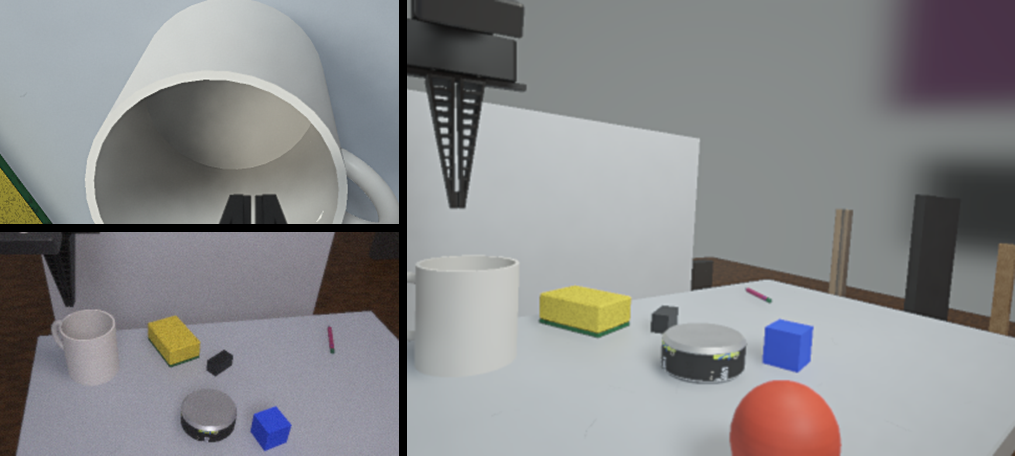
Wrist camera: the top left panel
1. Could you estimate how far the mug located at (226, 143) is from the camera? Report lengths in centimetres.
I'd estimate 30.9 cm.
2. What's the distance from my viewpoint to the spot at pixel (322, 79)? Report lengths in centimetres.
Roughly 25.4 cm from the viewpoint.
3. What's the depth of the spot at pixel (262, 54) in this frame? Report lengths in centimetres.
Around 22.0 cm.
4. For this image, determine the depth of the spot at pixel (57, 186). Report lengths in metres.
0.333 m.
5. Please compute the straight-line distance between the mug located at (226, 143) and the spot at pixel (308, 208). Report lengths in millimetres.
Approximately 71 mm.
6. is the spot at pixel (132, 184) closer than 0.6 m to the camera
Yes.
